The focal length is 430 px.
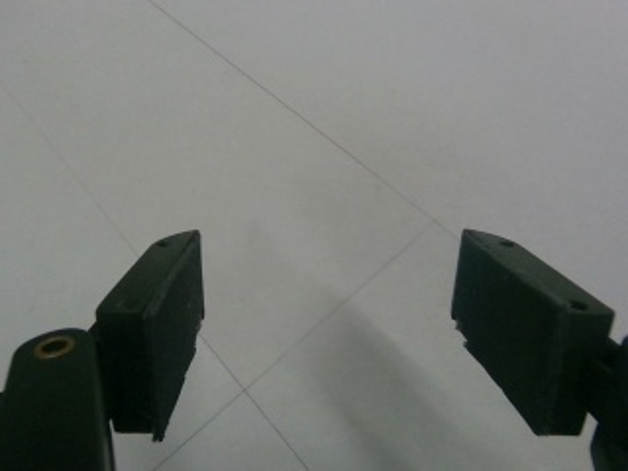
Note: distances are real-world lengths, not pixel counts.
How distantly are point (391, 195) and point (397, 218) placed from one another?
0.011 metres

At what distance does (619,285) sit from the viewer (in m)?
0.154

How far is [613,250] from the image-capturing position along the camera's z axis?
0.528 ft

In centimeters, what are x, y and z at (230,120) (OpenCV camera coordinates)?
(-3.8, -5.3, 19.3)

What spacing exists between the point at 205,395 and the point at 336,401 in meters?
0.042

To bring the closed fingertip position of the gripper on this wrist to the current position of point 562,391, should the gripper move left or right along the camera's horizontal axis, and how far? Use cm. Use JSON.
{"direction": "right", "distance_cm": 3.7}

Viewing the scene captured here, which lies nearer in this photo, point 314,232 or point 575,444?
point 575,444

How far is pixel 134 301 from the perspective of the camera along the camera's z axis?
68mm

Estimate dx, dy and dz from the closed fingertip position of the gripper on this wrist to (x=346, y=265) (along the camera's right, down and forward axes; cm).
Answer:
(0.9, 0.5, 4.5)

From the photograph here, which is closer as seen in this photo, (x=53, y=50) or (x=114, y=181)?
(x=114, y=181)

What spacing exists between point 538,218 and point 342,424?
107mm

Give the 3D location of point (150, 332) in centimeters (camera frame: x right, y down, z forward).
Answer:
(-2.6, 1.5, 6.6)

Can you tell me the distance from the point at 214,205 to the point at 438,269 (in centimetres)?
8.9

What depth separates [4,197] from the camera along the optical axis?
0.172 metres

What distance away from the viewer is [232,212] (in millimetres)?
169

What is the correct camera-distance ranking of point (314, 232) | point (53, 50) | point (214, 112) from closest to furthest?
point (314, 232), point (214, 112), point (53, 50)

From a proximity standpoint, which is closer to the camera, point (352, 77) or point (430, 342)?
point (430, 342)

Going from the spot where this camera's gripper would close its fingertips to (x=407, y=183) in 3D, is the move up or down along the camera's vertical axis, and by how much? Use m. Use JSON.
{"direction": "up", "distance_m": 0.028}

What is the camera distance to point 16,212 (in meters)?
0.168

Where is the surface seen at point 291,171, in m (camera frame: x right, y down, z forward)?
(-0.010, -0.027, 0.179)

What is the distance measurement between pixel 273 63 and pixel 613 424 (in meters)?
0.197

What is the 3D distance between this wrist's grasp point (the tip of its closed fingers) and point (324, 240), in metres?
0.051

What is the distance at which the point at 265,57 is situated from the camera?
21.4 cm

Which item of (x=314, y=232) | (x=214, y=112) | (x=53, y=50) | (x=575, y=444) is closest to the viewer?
(x=575, y=444)

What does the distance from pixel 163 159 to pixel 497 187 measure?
0.458ft

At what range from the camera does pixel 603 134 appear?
0.621 ft

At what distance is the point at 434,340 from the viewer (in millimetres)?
144
